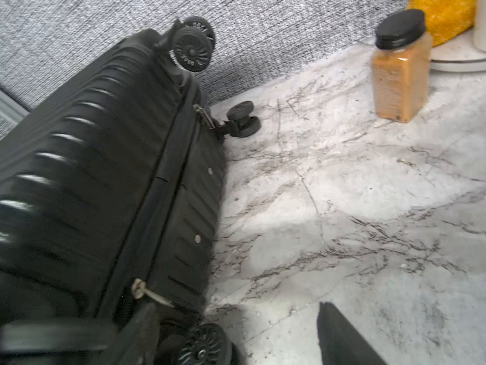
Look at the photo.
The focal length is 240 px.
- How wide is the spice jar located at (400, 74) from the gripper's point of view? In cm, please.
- 6.3 centimetres
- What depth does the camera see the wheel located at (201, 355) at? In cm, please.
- 21.2 centimetres
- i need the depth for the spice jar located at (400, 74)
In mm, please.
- 248 millimetres
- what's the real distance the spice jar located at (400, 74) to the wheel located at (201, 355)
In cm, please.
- 32.5 centimetres
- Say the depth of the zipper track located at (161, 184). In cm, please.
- 24.3 centimetres
